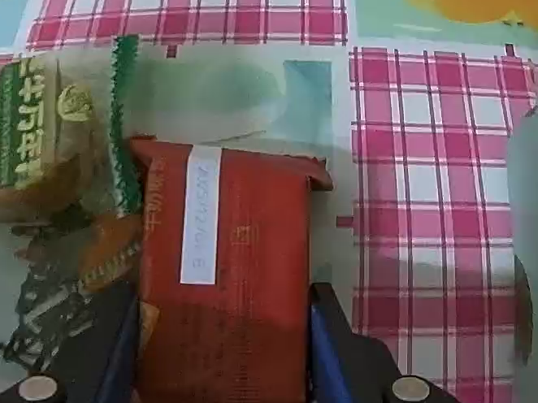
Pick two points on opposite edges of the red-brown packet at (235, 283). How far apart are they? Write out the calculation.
Actual size ≈ 3.9 cm
Edges: (140, 275), (307, 290)
Size in the image = √((307 - 140)² + (290 - 275)²) = 168 px
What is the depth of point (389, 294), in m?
0.130
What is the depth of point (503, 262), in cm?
12.8
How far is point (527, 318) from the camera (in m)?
0.111
